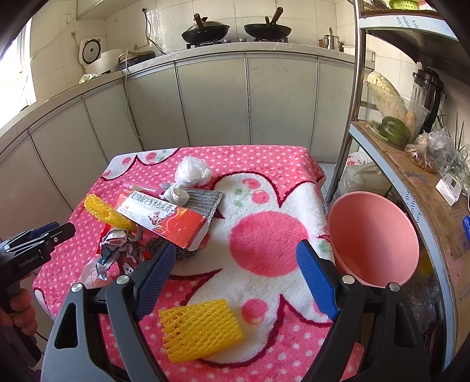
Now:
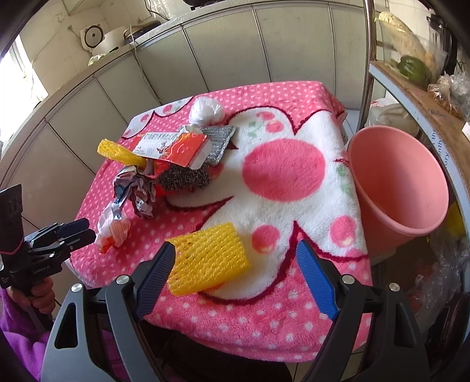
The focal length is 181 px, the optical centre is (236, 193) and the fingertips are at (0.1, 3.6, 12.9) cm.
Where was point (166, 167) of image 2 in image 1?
[159, 237]
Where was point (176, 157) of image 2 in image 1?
[172, 235]
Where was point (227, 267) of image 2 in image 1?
[224, 339]
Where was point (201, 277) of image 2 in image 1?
[199, 347]
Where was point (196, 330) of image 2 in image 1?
out of view
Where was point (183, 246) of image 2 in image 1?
[179, 319]
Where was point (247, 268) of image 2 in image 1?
[241, 339]
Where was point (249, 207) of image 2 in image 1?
[238, 281]
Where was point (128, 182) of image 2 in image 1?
[116, 247]
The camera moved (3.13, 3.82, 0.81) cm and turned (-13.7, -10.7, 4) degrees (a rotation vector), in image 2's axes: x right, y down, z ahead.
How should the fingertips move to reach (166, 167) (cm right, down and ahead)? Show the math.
Match in image 1: (159, 237)
Lens distortion: too large to triangulate
Estimated depth ≈ 21.3 cm
Right of the camera ≈ -8.7 cm
Down from the camera ≈ -3.3 cm
Offset = (right, down, depth) - fingertips = (-8.7, -3.3, 21.3) - (0.1, 3.6, 12.9) = (-8.8, -6.9, 8.4) cm
If I closed now, would that point be between the fingertips? no
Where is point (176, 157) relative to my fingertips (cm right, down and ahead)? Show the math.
Match in image 1: (172, 235)
Lens distortion: too large to triangulate
Estimated depth ≈ 16.8 cm
Right of the camera ≈ -5.9 cm
Down from the camera ≈ -3.5 cm
Offset = (right, down, depth) - fingertips = (-5.9, -3.5, 16.8) - (0.1, 3.6, 12.9) = (-6.0, -7.1, 3.9) cm
If I closed now, would that point be between the fingertips? no
